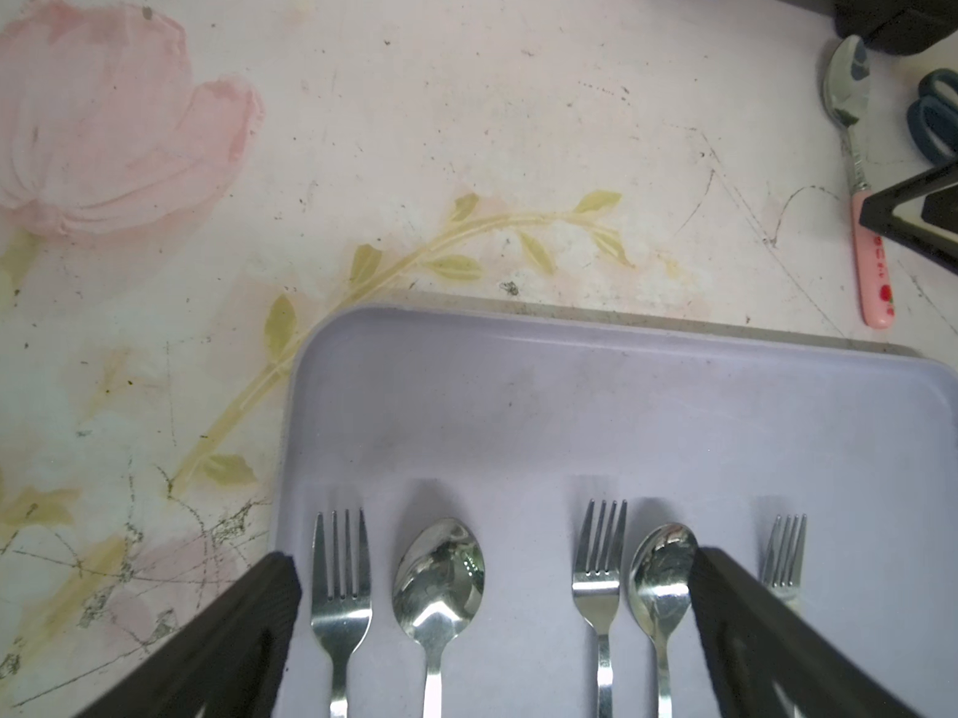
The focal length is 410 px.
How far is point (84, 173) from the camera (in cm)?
18.1
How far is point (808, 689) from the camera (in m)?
0.062
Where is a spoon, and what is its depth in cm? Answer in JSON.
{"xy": [437, 593], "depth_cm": 16.8}
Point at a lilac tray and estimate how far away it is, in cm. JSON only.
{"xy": [482, 419], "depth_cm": 19.8}
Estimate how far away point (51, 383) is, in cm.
16.6
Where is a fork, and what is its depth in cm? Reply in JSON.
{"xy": [343, 601], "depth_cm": 17.1}
